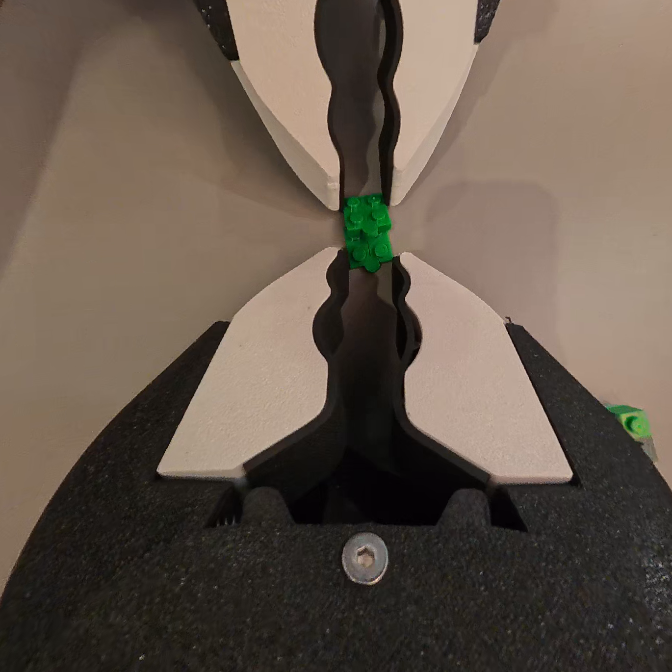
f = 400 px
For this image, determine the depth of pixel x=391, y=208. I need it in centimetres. 14 cm.
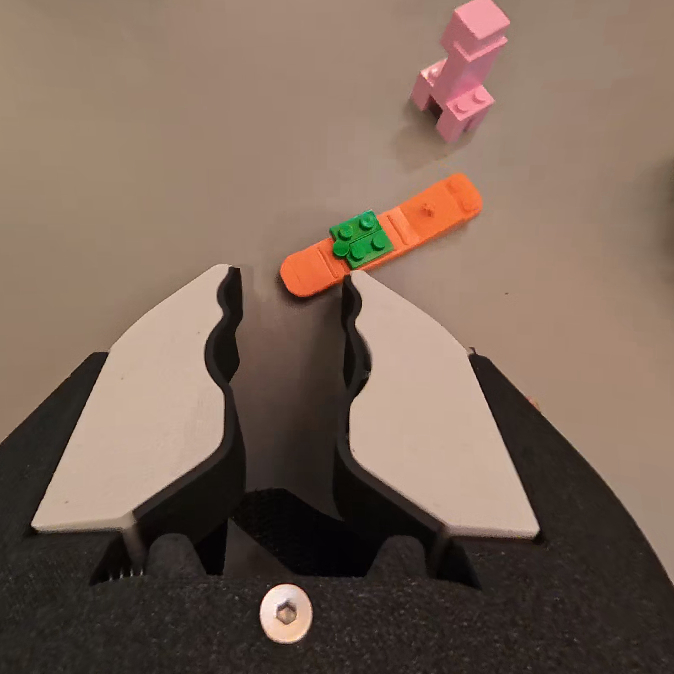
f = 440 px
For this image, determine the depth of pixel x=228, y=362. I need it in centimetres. 11 cm.
